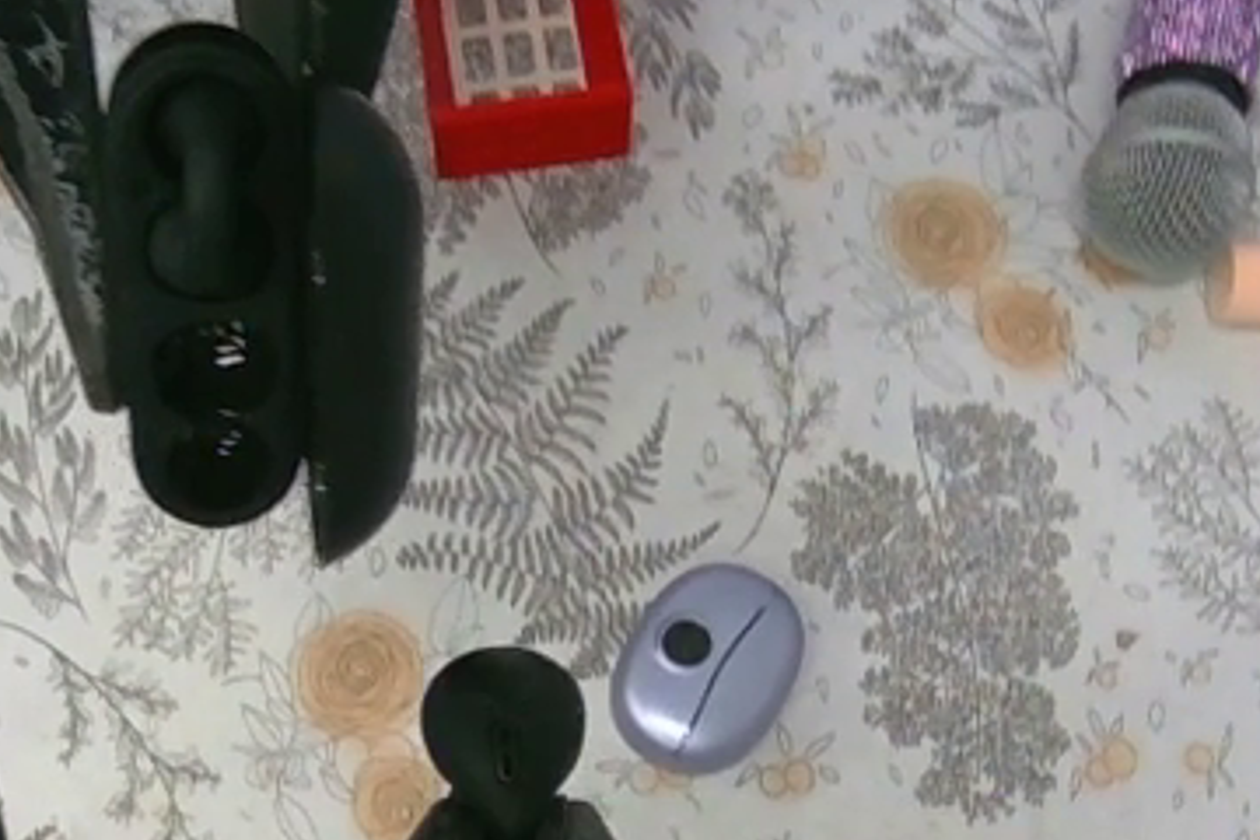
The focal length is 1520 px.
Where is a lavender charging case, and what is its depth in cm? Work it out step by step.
Position in the image: (708, 670)
Edges: (661, 763), (756, 572)
Size in pixels = √((756 - 661)² + (763 - 572)²) = 213 px
Actual size ≈ 6.2 cm
Depth = focal length × actual size / size in pixels = 1520 × 6.2 / 213 = 44.2 cm
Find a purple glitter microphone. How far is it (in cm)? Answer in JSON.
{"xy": [1195, 36], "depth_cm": 46.4}
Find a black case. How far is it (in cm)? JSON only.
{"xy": [236, 316], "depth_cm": 19.6}
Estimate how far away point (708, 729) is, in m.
0.428
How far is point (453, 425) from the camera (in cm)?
48.0
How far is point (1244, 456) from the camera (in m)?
0.473
